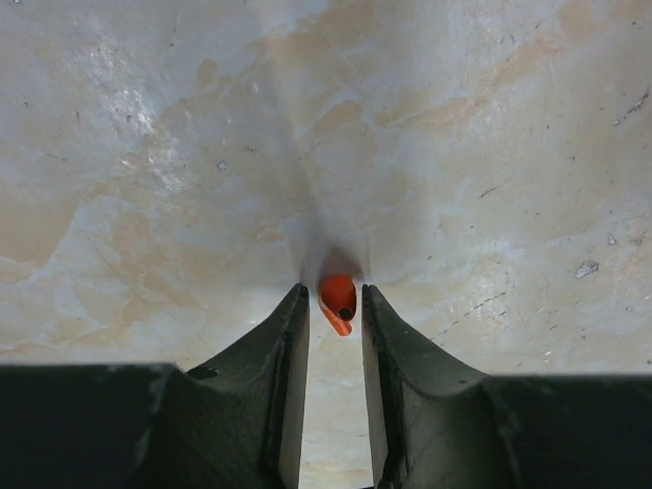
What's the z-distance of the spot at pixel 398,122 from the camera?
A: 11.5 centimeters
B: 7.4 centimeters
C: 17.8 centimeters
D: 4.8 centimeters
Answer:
A: 11.5 centimeters
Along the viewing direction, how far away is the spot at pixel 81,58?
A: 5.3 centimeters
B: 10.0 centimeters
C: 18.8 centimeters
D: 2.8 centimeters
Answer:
B: 10.0 centimeters
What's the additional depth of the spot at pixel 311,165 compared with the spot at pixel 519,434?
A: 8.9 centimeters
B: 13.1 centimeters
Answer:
A: 8.9 centimeters
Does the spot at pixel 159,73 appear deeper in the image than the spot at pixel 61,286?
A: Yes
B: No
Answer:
B: No
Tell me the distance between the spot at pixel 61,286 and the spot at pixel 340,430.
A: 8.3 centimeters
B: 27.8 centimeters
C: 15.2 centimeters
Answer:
C: 15.2 centimeters
